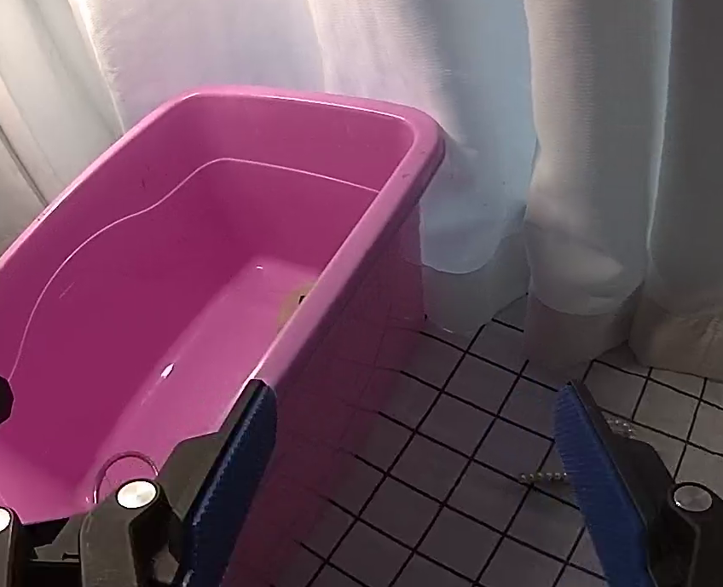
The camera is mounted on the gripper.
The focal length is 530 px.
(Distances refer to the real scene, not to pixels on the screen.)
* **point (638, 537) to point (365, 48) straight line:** 11.0 inches
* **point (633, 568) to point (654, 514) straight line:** 0.4 inches
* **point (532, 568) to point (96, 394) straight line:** 14.3 inches
